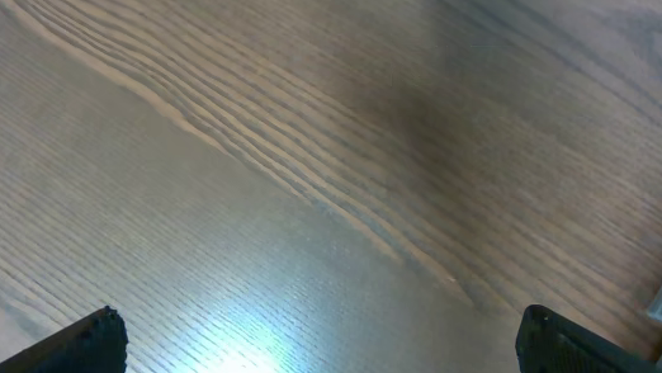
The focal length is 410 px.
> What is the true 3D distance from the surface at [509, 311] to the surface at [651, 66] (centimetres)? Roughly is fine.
approx 22 centimetres
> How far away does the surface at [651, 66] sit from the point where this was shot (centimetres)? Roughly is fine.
It's about 33 centimetres away.
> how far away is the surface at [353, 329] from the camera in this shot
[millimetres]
The depth is 302 millimetres.
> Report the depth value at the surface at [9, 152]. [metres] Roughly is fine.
The surface at [9, 152] sits about 0.31 metres away.
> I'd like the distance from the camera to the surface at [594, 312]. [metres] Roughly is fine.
The surface at [594, 312] sits about 0.31 metres away.
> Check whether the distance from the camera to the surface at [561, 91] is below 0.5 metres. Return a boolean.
True
